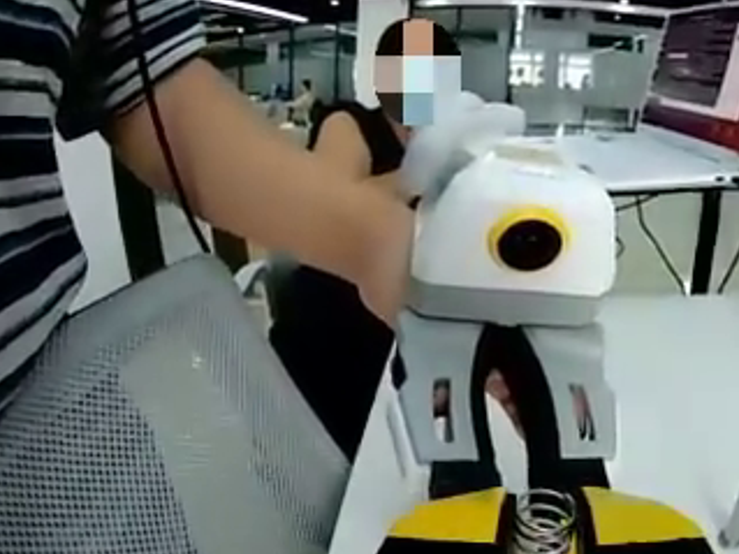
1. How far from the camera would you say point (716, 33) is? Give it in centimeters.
53
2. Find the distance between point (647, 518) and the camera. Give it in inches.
3
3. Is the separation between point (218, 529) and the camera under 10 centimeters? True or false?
False
